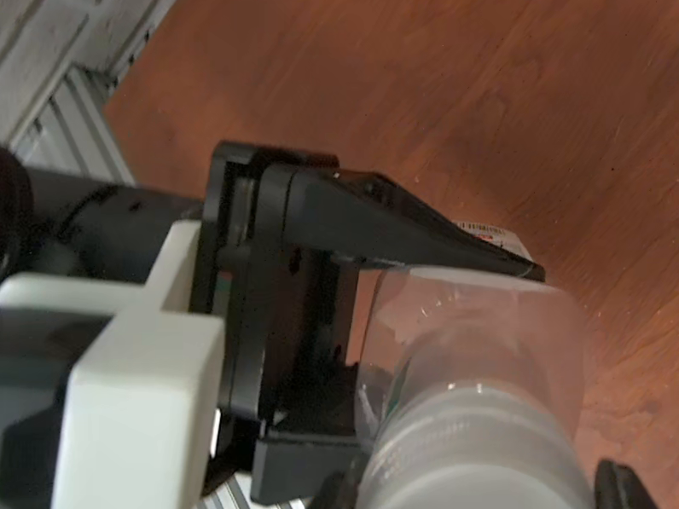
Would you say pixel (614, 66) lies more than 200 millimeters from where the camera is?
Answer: yep
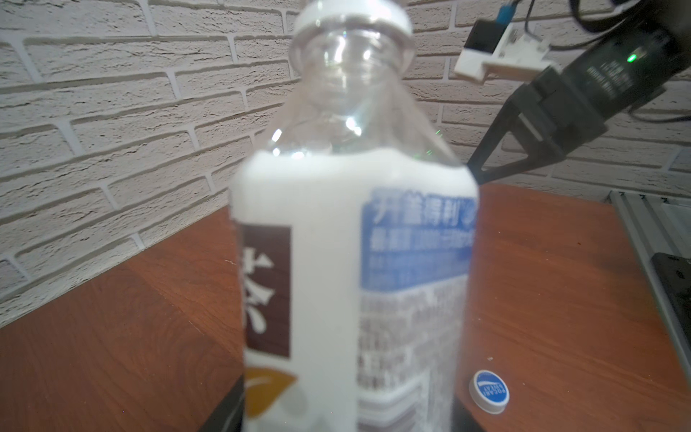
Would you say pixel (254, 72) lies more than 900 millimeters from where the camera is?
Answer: nope
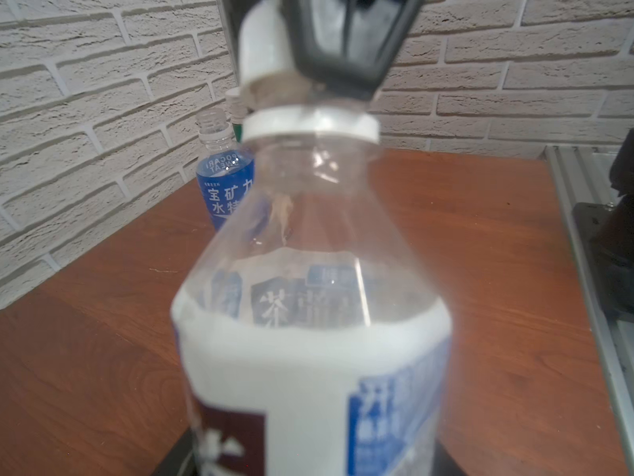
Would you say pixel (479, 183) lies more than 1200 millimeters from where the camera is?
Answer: nope
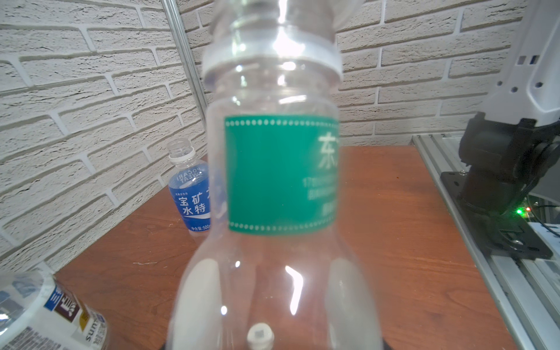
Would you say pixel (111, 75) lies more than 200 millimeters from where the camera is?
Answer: yep
